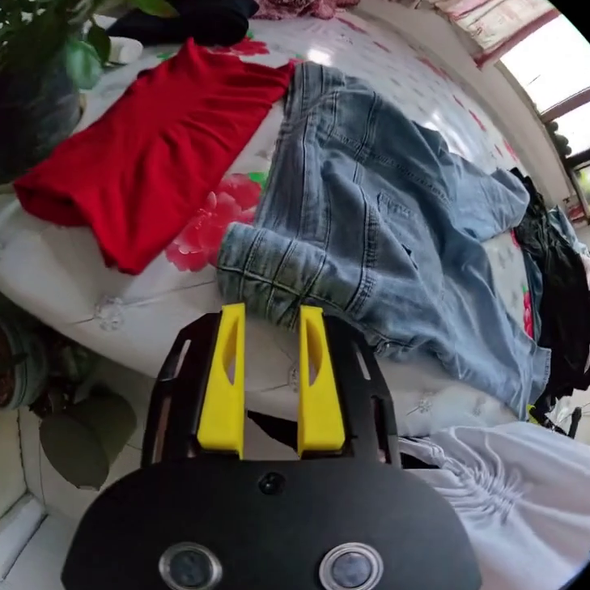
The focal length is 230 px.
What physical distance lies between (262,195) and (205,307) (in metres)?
0.124

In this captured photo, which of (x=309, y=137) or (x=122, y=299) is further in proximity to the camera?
(x=309, y=137)

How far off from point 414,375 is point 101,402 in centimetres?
93.4

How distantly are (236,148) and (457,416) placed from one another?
1.516 feet

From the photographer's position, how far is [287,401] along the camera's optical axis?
18.8 centimetres

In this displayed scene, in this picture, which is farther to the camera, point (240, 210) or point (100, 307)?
point (240, 210)

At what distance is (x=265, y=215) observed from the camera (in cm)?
21.1

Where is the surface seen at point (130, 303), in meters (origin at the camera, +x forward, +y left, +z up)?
(0.153, 0.132, -0.005)

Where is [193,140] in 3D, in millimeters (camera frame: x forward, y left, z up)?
(180, 96, 153)

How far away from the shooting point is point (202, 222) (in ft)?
0.618

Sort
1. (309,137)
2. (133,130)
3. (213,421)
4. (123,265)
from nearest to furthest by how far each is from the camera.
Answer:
(213,421) → (123,265) → (133,130) → (309,137)

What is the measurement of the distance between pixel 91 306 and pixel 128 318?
0.123ft

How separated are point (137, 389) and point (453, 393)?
3.384 feet

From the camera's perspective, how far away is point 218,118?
0.632 feet

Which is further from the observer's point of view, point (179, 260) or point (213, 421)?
point (179, 260)

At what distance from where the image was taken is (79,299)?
13.7 cm

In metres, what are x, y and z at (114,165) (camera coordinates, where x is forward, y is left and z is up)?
(0.142, 0.156, 0.118)

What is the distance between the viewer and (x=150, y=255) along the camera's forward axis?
0.148 metres

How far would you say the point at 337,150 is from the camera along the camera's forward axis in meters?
0.254

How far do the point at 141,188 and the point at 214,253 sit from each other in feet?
0.279

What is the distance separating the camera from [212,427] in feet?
0.196

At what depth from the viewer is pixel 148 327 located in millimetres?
157

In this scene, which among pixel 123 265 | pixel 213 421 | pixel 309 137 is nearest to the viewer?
pixel 213 421
